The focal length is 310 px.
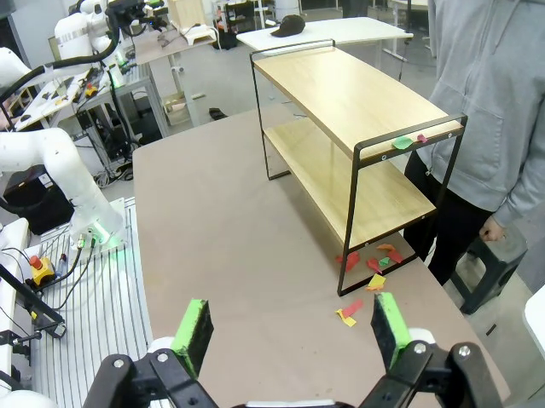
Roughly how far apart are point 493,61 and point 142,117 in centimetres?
255.7

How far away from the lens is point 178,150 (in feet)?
3.489

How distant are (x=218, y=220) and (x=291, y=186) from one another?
0.683 feet

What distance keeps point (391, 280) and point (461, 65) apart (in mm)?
446

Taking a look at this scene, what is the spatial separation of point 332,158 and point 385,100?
20.2 centimetres

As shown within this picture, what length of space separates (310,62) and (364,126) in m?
0.256

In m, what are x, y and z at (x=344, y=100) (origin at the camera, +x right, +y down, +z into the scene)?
(0.110, -0.160, 0.453)

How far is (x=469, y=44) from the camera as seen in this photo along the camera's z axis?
1.404 ft

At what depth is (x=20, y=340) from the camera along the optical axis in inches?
25.03

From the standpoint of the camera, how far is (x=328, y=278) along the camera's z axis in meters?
0.609

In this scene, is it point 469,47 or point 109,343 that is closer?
point 469,47

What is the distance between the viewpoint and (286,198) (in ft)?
2.602

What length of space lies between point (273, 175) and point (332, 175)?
11.92 inches

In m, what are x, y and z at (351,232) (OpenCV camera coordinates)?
(0.115, 0.042, 0.440)

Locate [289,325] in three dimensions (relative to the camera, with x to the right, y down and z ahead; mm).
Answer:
(33, 229, 554)

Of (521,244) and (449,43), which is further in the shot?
(521,244)

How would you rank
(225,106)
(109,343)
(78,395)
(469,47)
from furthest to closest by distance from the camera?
(225,106) → (109,343) → (78,395) → (469,47)

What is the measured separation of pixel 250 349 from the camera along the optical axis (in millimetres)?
535

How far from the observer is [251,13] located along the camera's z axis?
312.5 centimetres

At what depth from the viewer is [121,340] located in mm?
706

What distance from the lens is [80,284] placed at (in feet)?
2.808

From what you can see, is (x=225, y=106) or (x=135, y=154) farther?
(x=225, y=106)

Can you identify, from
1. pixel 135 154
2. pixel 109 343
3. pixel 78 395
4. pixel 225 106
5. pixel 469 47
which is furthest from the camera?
pixel 225 106
